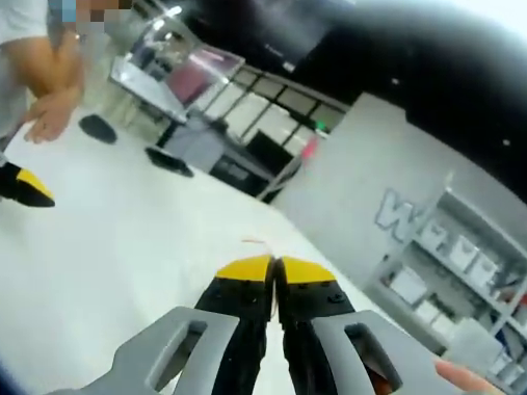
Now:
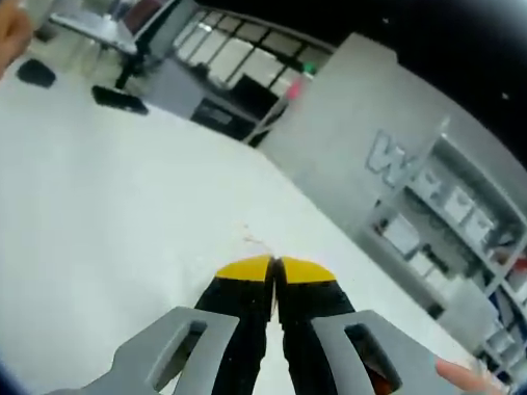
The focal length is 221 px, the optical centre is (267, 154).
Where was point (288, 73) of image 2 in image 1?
[302, 131]
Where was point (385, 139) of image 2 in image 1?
[393, 196]
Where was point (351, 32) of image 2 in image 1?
[363, 92]
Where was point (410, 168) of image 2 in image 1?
[417, 223]
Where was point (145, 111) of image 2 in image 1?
[191, 174]
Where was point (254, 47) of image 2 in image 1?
[270, 103]
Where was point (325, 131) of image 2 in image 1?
[337, 189]
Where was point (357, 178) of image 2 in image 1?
[365, 234]
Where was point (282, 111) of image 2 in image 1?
[296, 170]
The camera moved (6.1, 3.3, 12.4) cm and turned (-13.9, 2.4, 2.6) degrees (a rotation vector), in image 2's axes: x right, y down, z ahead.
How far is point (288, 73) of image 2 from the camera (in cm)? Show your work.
In image 1: (302, 131)
Lens distortion: small
Without the rotation = (302, 131) rotated by (13.9, -2.4, -2.6) degrees = (292, 73)
Disparity in x = 292 - 288 = 4 px, too small to triangulate
Depth ≈ 358.5 cm
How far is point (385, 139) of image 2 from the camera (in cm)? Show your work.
In image 1: (393, 196)
Lens distortion: too large to triangulate
Depth ≈ 227.1 cm
